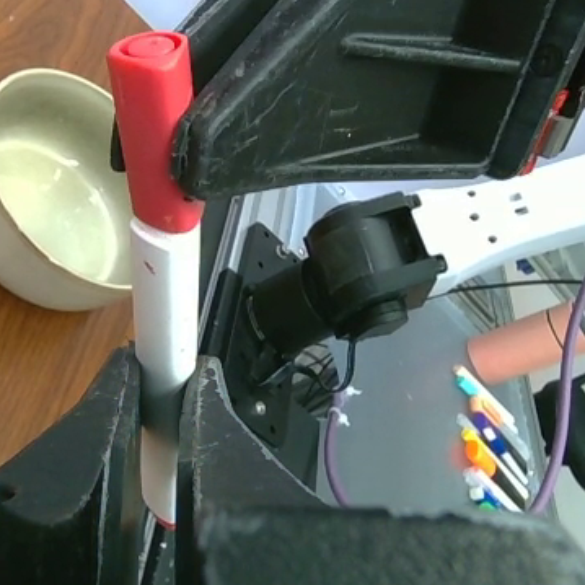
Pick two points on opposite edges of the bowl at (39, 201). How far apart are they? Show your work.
True span: about 13.4 cm
Edge pixels: (17, 73), (59, 309)
Span in the image = sqrt((59 - 17)^2 + (309 - 73)^2) = 240 px
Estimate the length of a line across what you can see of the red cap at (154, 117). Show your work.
True span: about 3.1 cm
Edge pixels: (146, 33), (166, 230)
Span in the image = sqrt((166 - 146)^2 + (230 - 33)^2) = 198 px
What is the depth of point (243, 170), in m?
0.106
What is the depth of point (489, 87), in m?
0.134
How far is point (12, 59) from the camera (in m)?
0.452
